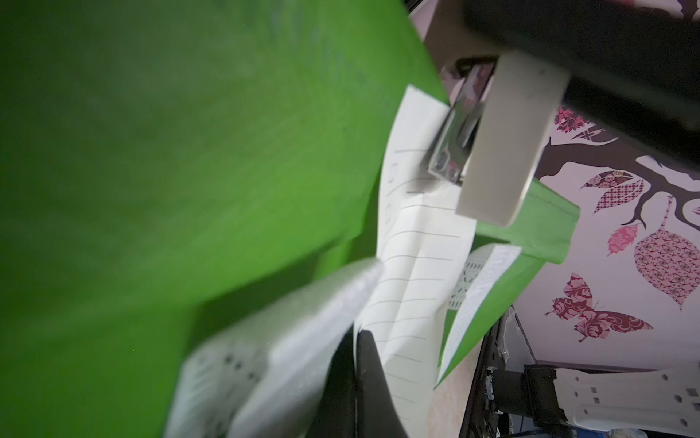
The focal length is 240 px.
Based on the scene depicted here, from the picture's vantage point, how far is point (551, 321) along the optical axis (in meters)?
0.72

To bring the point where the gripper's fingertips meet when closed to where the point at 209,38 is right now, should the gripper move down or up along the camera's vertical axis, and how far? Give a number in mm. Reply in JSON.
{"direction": "up", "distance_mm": 75}

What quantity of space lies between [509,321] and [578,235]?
27.2 centimetres

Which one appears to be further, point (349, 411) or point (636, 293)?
point (636, 293)

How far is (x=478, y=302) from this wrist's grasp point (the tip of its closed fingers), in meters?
0.09

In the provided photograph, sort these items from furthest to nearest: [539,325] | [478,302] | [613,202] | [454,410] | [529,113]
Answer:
1. [539,325]
2. [613,202]
3. [454,410]
4. [478,302]
5. [529,113]

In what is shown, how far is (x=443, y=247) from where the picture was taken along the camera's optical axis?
0.394 feet

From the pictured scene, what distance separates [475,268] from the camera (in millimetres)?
133

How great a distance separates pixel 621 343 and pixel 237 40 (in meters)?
1.00

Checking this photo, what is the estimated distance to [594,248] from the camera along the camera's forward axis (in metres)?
0.60

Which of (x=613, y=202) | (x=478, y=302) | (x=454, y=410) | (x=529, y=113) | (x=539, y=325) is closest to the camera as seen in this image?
(x=529, y=113)

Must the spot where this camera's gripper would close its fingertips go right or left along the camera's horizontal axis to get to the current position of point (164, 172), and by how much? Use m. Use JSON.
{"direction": "left", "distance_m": 0.029}

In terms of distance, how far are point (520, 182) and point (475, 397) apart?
1.698 feet

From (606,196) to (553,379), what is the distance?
42.1 cm

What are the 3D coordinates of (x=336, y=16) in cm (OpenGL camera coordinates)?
(-0.3, 3.4, -4.5)

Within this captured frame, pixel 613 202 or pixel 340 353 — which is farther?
pixel 613 202

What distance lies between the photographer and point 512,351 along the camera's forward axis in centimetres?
63.7

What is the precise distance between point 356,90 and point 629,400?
465mm

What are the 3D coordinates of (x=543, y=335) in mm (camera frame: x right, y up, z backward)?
(584, -349, -743)

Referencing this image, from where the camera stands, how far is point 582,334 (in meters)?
0.68

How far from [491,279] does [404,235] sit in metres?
0.07

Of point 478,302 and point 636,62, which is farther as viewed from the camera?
point 478,302

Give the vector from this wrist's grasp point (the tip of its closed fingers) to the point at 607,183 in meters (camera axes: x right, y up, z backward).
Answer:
(0.574, 0.112, -0.451)

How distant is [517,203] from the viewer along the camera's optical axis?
0.265 ft

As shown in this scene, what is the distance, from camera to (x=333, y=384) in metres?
0.07

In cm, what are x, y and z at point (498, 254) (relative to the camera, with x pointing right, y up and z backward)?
(8.2, -2.2, -13.6)

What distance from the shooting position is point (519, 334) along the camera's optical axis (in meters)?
0.71
